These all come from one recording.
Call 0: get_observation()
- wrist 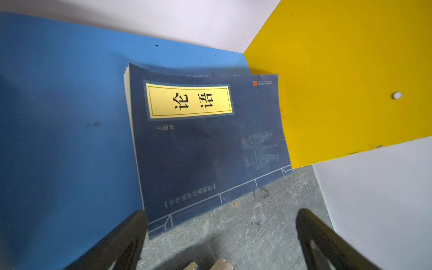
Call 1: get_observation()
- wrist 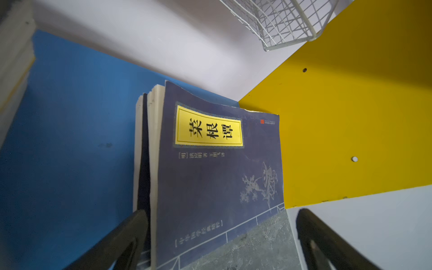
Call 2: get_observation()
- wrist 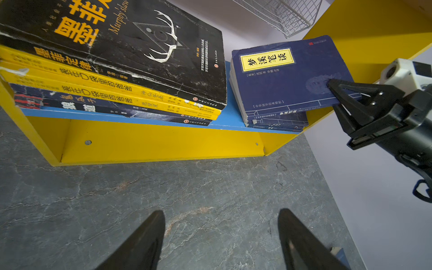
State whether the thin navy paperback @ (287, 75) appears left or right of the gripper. Right.
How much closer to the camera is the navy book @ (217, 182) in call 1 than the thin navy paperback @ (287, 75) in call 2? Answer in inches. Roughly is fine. 4 inches.
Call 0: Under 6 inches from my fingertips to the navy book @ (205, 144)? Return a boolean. True
